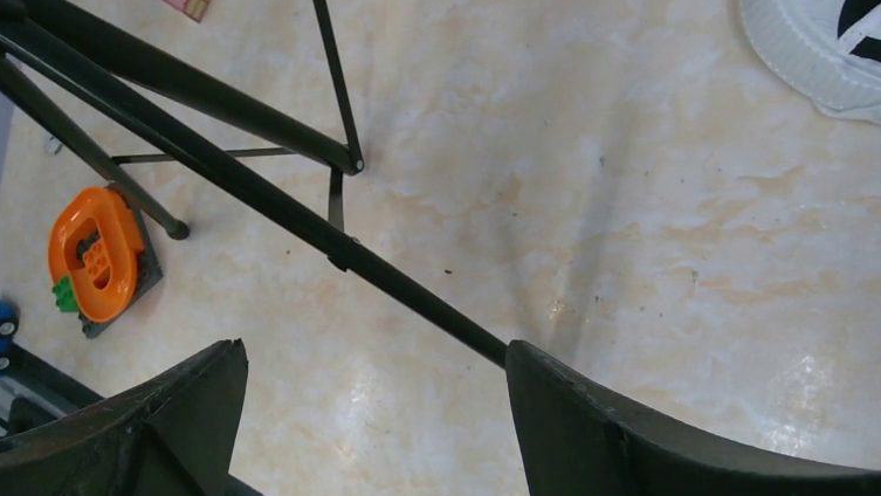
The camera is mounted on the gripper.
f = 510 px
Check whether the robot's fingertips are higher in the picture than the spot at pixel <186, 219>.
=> no
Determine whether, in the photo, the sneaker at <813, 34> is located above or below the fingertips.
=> above
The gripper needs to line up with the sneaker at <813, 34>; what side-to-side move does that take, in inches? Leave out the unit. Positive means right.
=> 7.9
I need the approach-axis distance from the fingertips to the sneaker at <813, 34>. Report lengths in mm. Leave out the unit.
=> 153
